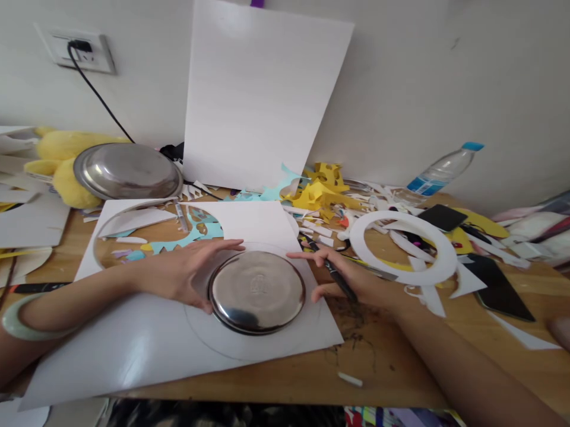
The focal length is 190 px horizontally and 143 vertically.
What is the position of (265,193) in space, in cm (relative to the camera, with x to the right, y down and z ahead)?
(-4.6, -6.1, 42.5)

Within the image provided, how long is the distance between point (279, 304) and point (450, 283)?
0.336 meters

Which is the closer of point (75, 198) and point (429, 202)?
point (75, 198)

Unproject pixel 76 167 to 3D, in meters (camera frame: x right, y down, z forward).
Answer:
(-0.367, -0.108, 0.276)

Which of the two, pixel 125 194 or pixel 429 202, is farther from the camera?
pixel 429 202

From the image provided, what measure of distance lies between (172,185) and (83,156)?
0.517 feet

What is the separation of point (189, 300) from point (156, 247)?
155 millimetres

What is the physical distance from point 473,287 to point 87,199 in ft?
2.305

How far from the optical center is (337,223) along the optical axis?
453 millimetres

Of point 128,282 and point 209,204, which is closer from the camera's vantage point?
point 128,282

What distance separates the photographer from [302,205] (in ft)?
1.403

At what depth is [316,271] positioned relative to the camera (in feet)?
1.033

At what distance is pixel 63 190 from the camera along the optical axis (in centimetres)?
25.9

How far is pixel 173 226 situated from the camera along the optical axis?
13.10 inches

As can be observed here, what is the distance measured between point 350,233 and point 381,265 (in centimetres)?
8.9

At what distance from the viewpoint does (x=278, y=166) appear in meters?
0.435

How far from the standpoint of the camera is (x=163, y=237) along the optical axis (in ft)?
1.001

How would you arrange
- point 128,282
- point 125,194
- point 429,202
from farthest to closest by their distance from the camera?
point 429,202
point 125,194
point 128,282

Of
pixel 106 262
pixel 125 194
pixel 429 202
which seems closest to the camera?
pixel 106 262

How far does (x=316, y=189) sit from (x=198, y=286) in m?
0.338

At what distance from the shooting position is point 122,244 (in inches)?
10.89

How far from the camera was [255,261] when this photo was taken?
0.880ft

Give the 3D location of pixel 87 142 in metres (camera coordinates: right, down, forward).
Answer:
(-0.389, -0.189, 0.313)
